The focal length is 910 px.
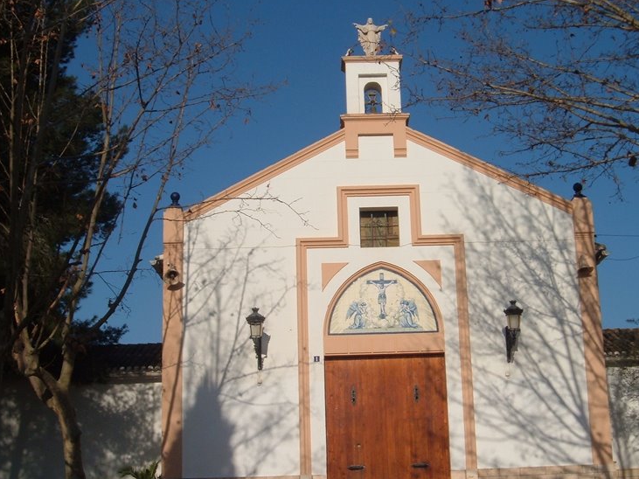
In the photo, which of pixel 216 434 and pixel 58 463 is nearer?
pixel 216 434

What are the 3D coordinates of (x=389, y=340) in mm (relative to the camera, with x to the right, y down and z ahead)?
(1279, 1846, 16500)

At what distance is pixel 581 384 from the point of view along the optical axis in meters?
16.3

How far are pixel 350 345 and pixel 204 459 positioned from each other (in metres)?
3.28

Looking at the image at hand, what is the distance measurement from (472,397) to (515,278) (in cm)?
239

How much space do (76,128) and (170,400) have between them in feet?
18.7

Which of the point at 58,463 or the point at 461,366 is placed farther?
the point at 58,463

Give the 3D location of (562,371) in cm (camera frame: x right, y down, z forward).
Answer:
(443, 242, 1636)

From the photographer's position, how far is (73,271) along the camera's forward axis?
14052 mm

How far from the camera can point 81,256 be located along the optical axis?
14.0 m

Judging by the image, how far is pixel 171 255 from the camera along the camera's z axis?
1706 cm

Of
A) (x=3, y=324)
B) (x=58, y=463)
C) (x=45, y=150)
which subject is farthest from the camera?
(x=58, y=463)

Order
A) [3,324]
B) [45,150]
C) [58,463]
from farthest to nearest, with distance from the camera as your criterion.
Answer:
1. [58,463]
2. [45,150]
3. [3,324]

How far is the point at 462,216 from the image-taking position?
1715 cm

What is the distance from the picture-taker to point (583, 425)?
16178 mm

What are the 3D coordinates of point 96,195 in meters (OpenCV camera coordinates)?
(-3.12, -0.62, 12.79)

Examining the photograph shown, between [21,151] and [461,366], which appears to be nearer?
[21,151]

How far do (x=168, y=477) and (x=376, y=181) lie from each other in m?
6.64

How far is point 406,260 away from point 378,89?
372 cm

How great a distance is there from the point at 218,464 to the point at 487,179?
7312 millimetres

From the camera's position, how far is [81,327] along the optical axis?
18.6 m

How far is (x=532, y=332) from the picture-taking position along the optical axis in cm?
1655

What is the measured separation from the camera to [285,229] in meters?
17.1
